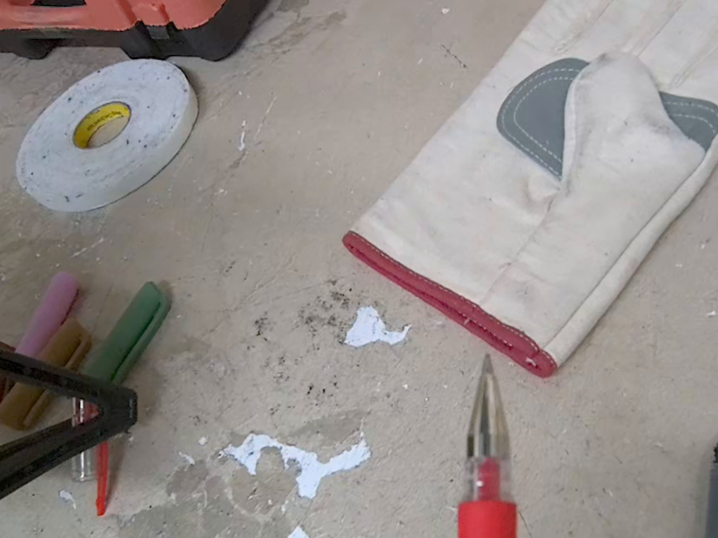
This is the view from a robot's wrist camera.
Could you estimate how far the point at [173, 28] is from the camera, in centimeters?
Roughly 44.6cm from the viewpoint.
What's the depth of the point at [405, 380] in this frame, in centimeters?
I'd say 25.6cm.
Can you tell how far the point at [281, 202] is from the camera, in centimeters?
Roughly 35.1cm from the viewpoint.
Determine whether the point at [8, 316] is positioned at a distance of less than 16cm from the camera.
no
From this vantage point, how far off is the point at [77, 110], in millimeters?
It's 456mm away.
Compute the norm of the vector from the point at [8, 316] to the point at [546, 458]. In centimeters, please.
Estimated: 31.2cm.
